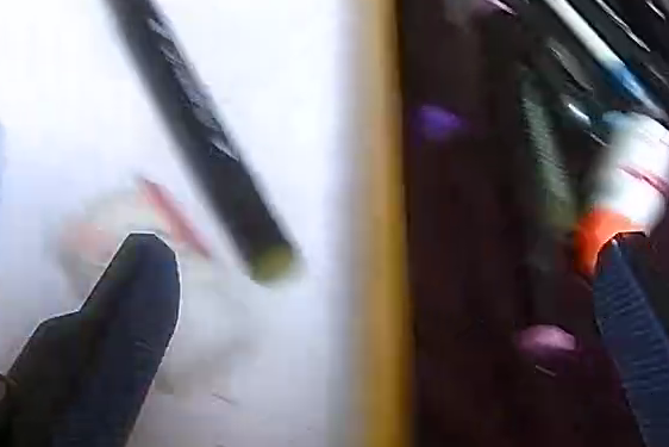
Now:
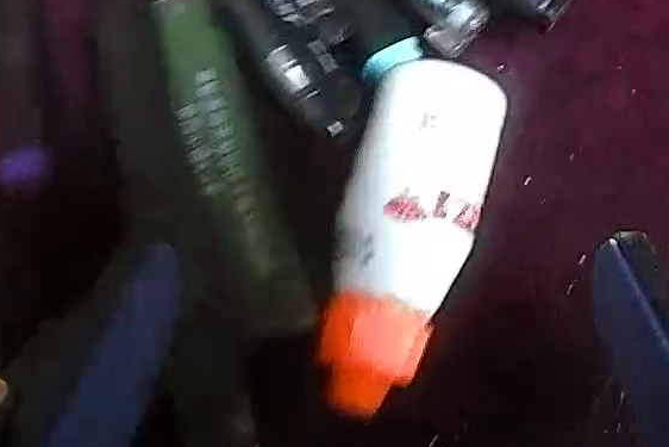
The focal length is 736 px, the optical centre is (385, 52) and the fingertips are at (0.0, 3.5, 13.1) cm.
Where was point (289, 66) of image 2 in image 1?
[573, 106]
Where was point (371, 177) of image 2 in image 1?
[619, 159]
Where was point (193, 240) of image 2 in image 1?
[527, 173]
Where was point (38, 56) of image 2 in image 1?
[429, 76]
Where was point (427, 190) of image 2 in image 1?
[646, 169]
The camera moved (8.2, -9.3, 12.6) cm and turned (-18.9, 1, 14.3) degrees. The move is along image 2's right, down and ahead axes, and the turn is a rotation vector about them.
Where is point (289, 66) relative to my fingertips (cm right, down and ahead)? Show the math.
Same point in image 1: (573, 106)
Lens distortion: small
Corrected for the turn = (573, 106) rotated by (18.9, -1, -14.3) degrees = (544, -188)
Shift in x = 544 − 289 = 255 px
Pixels from centre = 544 − 385 = 159 px
Depth = (focal length × move right − pixels from centre × move ahead) ÷ shift = (736 × 8.2 − 159 × 12.6) ÷ 255 = (6035.2 − 2003.4) ÷ 255 = 4031.8 ÷ 255 = 15.8 cm
Right of the camera = (x − centre x) × depth ÷ focal length = (289 − 385) × 15.8 ÷ 736 = -2.1 cm
Down from the camera = (y − centre y) × depth ÷ focal length = (66 − 52) × 15.8 ÷ 736 = 0.3 cm
From the fingertips = (right, down, depth) − fingertips = (-2.1, 0.3, 15.8) − (0.0, 3.5, 13.1) = (-2.1, -3.2, 2.7) cm
Is that point where the fingertips would close? no
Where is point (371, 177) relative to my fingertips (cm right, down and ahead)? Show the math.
Same point in image 1: (619, 159)
Lens distortion: small
Corrected for the turn = (619, 159) rotated by (18.9, -1, -14.3) degrees = (598, -145)
Shift in y = -145 − 177 = -322 px
Pixels from centre = -145 − 52 = -197 px
Depth = (focal length × move down − pixels from centre × move ahead) ÷ shift = (736 × (-9.3) − (-197) × 12.6) ÷ (-322) = (-6844.8 − (-2482.2)) ÷ (-322) = -4362.6 ÷ (-322) = 13.5 cm
Right of the camera = (x − centre x) × depth ÷ focal length = (371 − 385) × 13.5 ÷ 736 = -0.3 cm
Down from the camera = (y − centre y) × depth ÷ focal length = (177 − 52) × 13.5 ÷ 736 = 2.3 cm
From the fingertips = (right, down, depth) − fingertips = (-0.3, 2.3, 13.5) − (0.0, 3.5, 13.1) = (-0.3, -1.2, 0.4) cm
Is that point where the fingertips would close? maybe
